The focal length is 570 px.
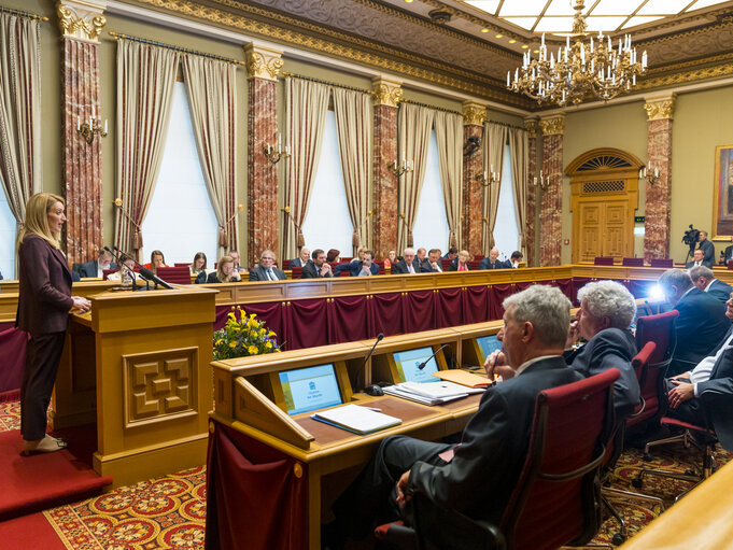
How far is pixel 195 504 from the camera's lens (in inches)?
121

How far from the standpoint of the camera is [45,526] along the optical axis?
2861 mm

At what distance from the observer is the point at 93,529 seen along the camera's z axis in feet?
9.29

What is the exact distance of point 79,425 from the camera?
163 inches

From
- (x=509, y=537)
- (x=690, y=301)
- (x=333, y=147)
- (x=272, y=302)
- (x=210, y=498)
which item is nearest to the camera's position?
(x=509, y=537)

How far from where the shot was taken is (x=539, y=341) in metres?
1.86

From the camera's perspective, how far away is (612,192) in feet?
46.4

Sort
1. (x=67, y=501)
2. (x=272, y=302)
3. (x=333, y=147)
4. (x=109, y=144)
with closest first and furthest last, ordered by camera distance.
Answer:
1. (x=67, y=501)
2. (x=272, y=302)
3. (x=109, y=144)
4. (x=333, y=147)

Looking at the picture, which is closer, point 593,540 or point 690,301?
point 593,540

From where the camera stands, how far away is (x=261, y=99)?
9.76 metres

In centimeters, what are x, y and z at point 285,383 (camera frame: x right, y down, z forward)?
(-36, 49, 257)

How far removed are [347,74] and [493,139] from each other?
4.55 meters

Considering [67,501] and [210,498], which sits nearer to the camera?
[210,498]

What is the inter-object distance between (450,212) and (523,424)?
11.7 m

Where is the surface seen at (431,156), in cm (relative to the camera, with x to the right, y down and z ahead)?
(145, -266, 1285)

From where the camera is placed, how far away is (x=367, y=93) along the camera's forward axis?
11539mm

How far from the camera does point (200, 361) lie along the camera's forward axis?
3.55 metres

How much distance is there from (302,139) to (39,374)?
772cm

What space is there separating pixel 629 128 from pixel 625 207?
74.3 inches

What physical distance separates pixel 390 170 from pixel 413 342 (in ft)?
30.1

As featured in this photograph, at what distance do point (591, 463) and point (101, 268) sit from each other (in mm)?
7790

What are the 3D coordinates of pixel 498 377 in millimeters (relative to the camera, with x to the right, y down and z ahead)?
(690, 532, 2975)

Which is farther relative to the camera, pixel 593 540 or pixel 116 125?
pixel 116 125
